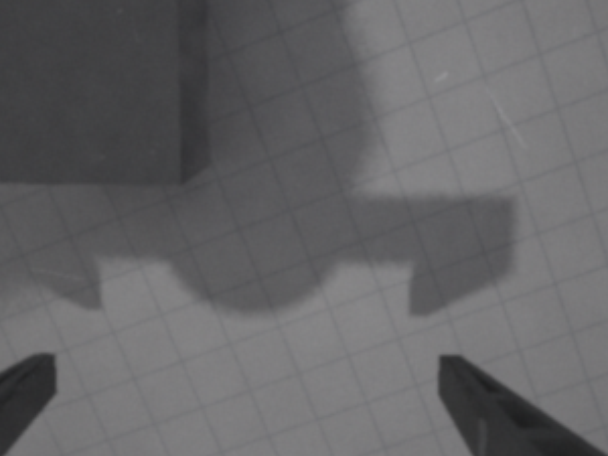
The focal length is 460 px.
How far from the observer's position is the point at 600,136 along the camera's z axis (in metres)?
0.15

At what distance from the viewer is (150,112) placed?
0.353 feet

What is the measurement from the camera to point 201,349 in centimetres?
16.6

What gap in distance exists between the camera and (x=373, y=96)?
0.472ft

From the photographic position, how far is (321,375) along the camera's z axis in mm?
169

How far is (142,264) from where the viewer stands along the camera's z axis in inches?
6.19

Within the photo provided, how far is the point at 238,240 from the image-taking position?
0.16 m

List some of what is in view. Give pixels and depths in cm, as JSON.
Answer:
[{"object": "block", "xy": [96, 35], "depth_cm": 10.2}]
